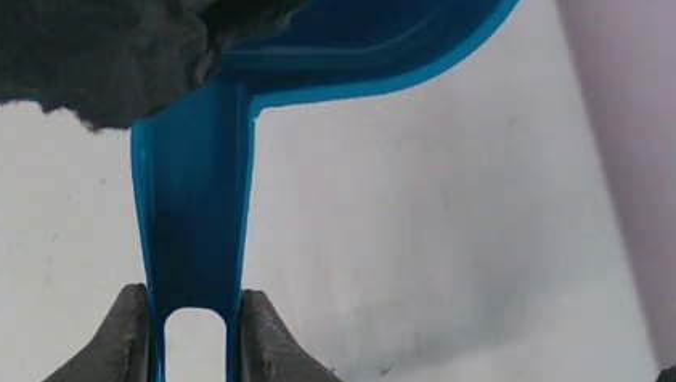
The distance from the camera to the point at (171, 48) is 93 millimetres.
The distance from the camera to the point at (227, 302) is 129 millimetres.
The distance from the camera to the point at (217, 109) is 118 millimetres.
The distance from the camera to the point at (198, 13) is 92 millimetres.
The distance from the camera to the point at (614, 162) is 862 millimetres.
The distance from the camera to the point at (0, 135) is 462 millimetres.
